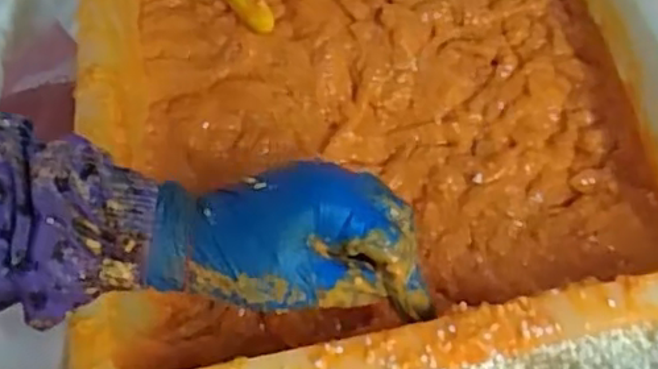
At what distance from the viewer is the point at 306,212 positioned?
0.404 meters

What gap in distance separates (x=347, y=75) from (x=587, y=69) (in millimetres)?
177

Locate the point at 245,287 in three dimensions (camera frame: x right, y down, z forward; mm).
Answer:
(-40, 50, 394)

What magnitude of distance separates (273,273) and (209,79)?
0.246 metres

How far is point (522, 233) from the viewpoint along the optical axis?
516 millimetres

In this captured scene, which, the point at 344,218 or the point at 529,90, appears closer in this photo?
the point at 344,218

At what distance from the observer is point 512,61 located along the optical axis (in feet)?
1.893

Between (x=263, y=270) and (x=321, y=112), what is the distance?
21.3 cm

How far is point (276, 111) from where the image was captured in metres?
0.585

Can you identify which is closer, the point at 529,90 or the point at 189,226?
the point at 189,226

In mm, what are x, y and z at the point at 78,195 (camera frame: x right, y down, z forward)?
(-123, 5, 394)

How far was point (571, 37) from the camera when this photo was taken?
22.76 inches

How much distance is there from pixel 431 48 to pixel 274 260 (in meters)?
0.258

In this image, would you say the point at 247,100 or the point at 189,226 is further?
the point at 247,100

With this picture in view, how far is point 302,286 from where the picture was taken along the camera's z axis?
0.394 m

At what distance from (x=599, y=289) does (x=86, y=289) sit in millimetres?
261

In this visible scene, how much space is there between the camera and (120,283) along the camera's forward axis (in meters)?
0.403

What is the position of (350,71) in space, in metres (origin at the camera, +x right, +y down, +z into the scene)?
(0.016, -0.085, 0.580)

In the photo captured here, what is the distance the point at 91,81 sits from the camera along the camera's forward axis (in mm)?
519

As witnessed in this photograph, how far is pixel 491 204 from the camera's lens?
1.719 ft

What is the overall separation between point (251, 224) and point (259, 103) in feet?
0.655
